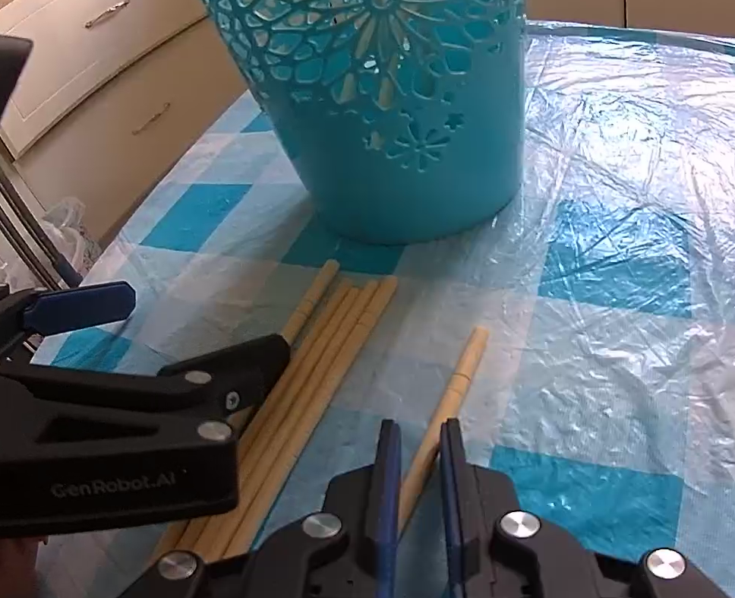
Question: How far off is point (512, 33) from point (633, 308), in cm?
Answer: Looks like 10.3 centimetres.

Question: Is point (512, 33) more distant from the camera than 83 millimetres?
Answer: Yes.

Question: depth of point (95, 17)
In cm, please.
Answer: Its depth is about 83.7 centimetres.

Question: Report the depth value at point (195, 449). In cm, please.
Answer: It's 8.6 centimetres away.

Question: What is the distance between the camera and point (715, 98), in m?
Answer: 0.204 metres from the camera.

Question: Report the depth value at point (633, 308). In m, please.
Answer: 0.138 metres, roughly.

